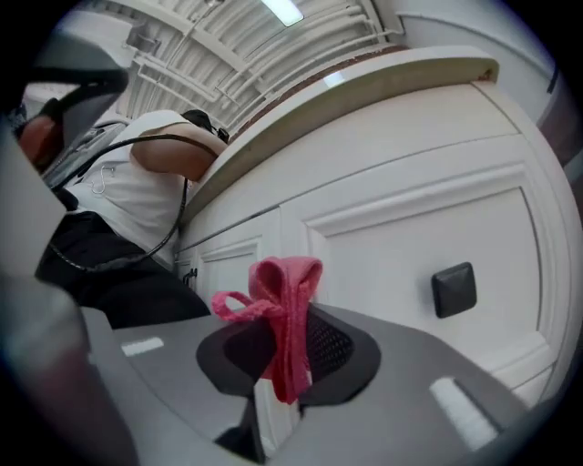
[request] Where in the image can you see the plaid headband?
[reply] The camera can't see the plaid headband from here.
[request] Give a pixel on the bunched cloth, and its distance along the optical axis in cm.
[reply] (289,282), 10 centimeters
